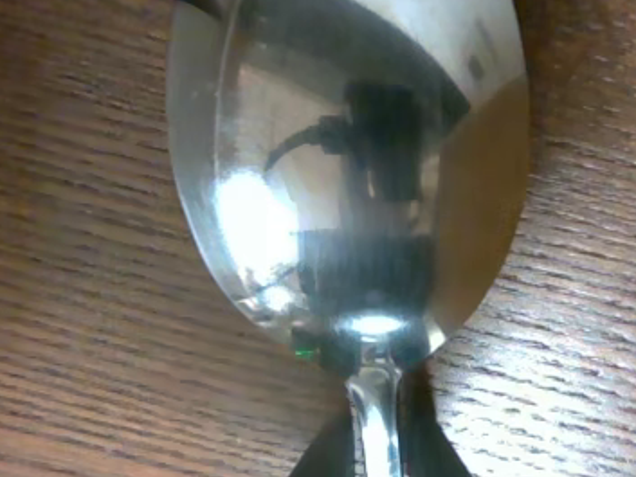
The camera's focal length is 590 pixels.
Distance of the point at (206, 234) from the lens?
78 millimeters

closer one? the point at (9, 395) / the shiny metal spoon at (346, 128)
The shiny metal spoon at (346, 128)

Depth of the point at (182, 407) from the viewer?
98 millimeters

